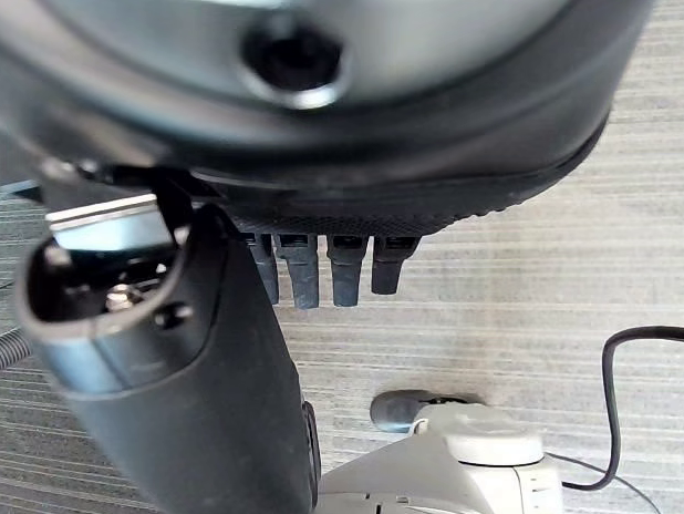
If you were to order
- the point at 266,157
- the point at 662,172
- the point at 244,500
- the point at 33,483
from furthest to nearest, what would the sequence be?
the point at 33,483
the point at 662,172
the point at 244,500
the point at 266,157

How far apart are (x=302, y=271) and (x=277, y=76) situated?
10.0 cm

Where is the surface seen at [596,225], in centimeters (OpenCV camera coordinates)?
(40.0, -4.9, 53.0)

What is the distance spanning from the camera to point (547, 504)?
0.849 feet

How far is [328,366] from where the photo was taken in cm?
58.1

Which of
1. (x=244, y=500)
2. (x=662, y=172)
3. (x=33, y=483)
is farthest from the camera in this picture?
(x=33, y=483)

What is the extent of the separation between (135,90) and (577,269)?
627 mm

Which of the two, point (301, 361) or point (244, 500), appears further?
point (301, 361)

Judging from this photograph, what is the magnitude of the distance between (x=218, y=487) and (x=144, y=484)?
0.049 ft

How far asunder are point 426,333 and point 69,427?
809mm

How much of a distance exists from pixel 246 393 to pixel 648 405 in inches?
27.32

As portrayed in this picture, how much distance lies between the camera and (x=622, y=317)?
50.9 cm

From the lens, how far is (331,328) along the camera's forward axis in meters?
0.584

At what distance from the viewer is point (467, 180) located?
0.216 feet

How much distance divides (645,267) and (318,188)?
65.2cm

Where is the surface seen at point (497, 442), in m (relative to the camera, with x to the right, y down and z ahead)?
(0.130, 0.155, 0.273)

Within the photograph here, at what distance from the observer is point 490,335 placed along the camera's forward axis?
54.1 cm

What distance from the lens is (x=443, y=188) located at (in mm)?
67

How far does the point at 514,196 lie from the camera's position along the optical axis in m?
0.074

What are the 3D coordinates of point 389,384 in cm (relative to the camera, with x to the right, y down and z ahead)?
(8.0, 21.8, 56.1)

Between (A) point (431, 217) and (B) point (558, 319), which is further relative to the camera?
(B) point (558, 319)

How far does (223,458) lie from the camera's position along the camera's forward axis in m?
0.066

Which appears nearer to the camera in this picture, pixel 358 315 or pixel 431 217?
pixel 431 217
